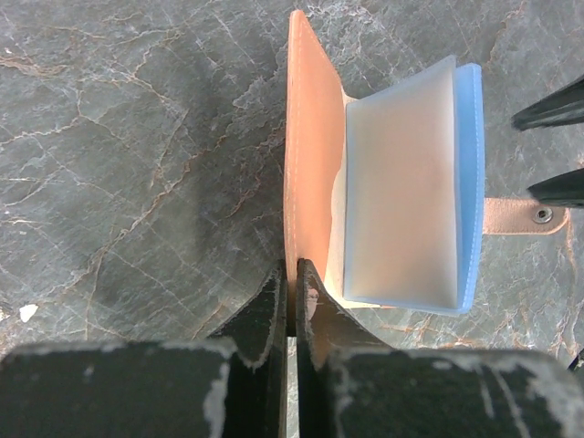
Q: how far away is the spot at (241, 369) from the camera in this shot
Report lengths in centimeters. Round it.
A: 4 cm
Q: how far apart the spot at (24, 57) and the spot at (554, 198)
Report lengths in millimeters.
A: 216 mm
